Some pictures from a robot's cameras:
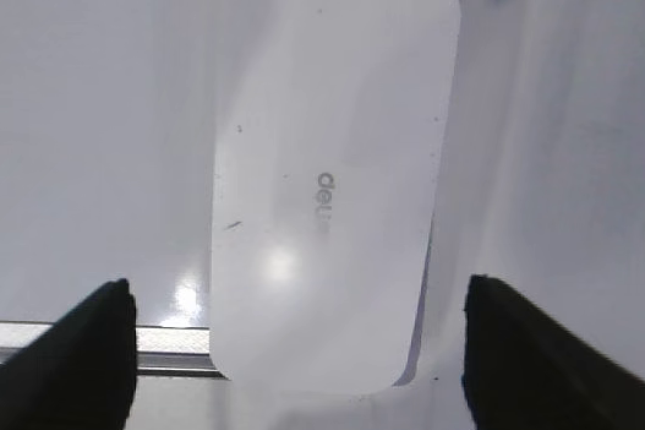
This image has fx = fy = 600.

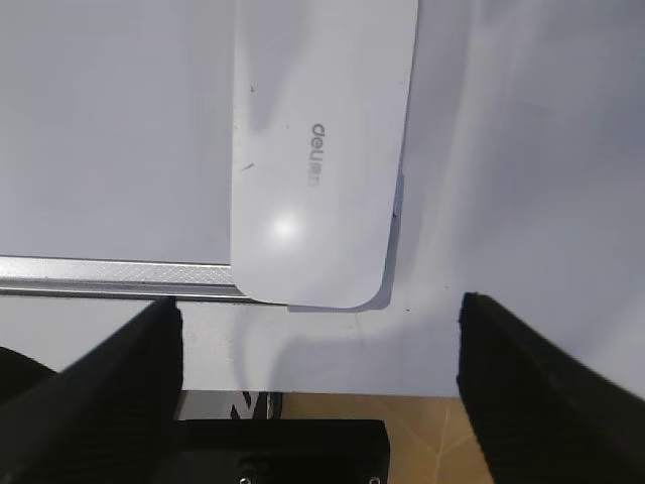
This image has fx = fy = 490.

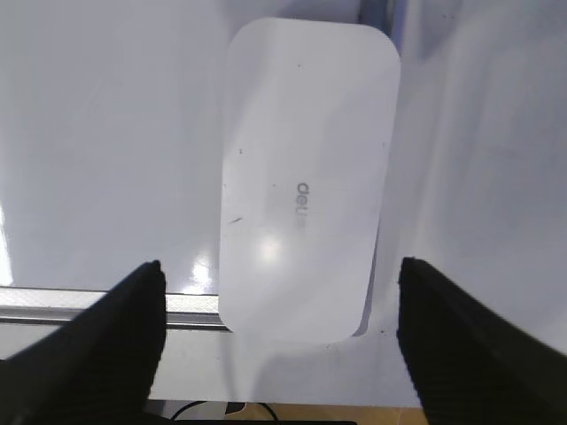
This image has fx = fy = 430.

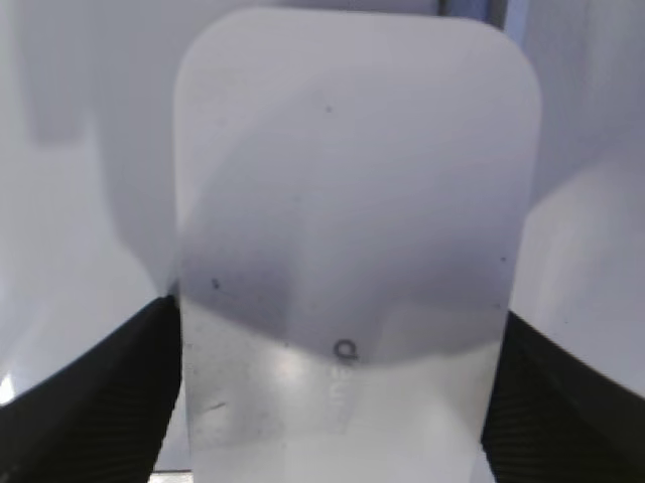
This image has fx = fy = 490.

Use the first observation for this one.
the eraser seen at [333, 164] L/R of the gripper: right
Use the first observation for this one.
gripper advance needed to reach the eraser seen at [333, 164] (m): 0.051
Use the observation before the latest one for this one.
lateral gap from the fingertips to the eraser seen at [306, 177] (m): right by 0.010
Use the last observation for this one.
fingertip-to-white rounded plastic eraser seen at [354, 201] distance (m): 0.045
